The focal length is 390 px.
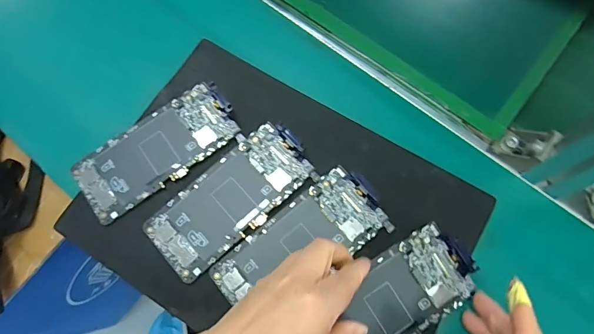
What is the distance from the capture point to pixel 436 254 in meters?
0.347

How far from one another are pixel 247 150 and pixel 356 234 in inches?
5.21

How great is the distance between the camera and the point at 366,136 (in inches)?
15.72

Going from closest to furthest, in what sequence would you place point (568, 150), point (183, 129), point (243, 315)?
1. point (243, 315)
2. point (568, 150)
3. point (183, 129)

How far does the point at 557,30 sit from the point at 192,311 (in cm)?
46.9

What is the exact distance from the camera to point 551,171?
357 mm

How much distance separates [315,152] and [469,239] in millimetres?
165

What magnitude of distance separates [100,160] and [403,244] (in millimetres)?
300

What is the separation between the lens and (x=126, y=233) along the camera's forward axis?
0.372 meters

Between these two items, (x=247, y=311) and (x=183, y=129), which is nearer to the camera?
(x=247, y=311)

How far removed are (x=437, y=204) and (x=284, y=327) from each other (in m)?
0.201

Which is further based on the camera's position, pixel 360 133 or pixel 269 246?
pixel 360 133

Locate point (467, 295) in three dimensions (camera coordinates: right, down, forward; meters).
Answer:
(0.149, 0.112, 0.344)

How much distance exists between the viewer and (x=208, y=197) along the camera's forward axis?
37.7cm

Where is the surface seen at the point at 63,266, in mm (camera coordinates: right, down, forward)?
(-405, 173, 684)

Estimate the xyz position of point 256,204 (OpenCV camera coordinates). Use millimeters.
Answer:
(-38, 36, 372)

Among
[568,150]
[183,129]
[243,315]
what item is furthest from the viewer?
[183,129]

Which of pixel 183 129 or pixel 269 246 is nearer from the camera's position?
pixel 269 246

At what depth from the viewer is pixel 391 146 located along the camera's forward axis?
396 millimetres

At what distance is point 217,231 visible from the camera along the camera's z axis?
1.202ft

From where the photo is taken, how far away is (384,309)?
33.7cm

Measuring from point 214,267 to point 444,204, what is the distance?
8.73 inches

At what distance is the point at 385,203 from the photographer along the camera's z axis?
14.73 inches
